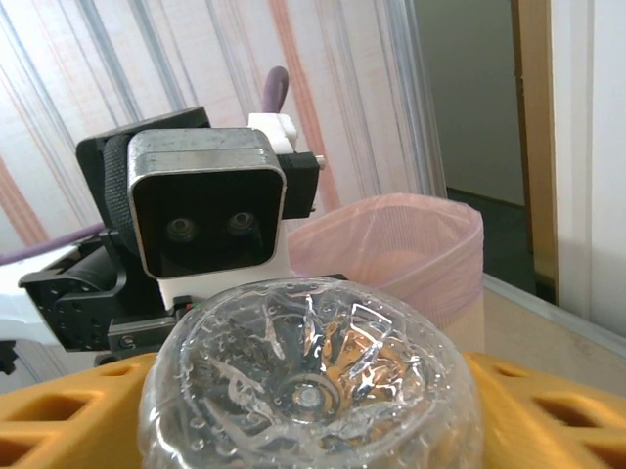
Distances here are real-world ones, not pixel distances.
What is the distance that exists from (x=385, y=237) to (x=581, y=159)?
35.1 cm

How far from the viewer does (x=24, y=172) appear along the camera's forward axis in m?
0.607

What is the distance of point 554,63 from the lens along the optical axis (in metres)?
0.612

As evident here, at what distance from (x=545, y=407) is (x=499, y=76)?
2632 millimetres

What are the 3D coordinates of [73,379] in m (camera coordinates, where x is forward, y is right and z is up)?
(0.076, -0.047, -0.029)

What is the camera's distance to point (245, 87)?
693 mm

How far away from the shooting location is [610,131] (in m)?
0.580

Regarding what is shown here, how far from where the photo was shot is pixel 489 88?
2.393 meters

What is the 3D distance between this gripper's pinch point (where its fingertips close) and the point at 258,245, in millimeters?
52

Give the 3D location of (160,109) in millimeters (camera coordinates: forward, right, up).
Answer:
(655, -256, 209)

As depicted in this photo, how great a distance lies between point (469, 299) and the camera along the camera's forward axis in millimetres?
472

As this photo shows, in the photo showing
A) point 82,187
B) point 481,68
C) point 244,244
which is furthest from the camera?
point 481,68

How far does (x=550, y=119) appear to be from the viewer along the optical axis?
0.654 m

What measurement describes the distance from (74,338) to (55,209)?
1.646ft

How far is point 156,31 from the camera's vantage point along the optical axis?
24.48 inches

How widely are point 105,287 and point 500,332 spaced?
27.07 inches

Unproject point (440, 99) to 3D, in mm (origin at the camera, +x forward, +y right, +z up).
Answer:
(2865, 971, 994)

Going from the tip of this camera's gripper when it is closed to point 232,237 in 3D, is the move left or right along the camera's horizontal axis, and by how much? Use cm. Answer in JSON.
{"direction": "left", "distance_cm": 2.6}

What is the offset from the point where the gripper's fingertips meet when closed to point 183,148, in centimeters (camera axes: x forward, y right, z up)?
(1.4, -3.7, 5.8)

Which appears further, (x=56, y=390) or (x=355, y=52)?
(x=355, y=52)

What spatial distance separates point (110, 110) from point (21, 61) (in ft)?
0.428

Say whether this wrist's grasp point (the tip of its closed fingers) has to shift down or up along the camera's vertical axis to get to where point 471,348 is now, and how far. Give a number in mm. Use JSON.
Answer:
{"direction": "down", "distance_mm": 123}

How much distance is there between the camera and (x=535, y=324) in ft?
2.287

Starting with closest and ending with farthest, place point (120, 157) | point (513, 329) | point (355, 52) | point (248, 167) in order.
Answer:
point (248, 167) < point (120, 157) < point (513, 329) < point (355, 52)

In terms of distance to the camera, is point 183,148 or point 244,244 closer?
point 183,148

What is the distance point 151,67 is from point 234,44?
14.7cm

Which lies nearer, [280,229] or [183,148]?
[183,148]
